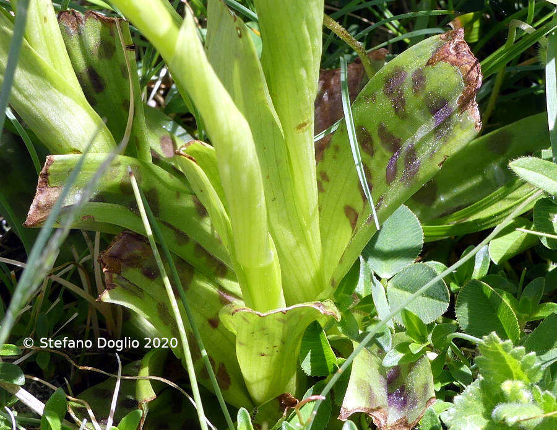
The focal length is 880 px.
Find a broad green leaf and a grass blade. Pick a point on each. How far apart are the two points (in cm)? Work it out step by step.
Broad green leaf: pixel (395, 141), depth ~ 27.1 cm
Grass blade: pixel (354, 137), depth ~ 26.8 cm
Gap in the image plane ~ 1.3 cm
Depth gap = 27.1 - 26.8 = 0.3 cm
Distance = sqrt(gap in the image plane**2 + depth gap**2) = sqrt(1.3**2 + 0.3**2) = 1.3 cm
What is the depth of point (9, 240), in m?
0.359
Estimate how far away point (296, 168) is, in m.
0.260
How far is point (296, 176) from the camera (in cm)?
26.1
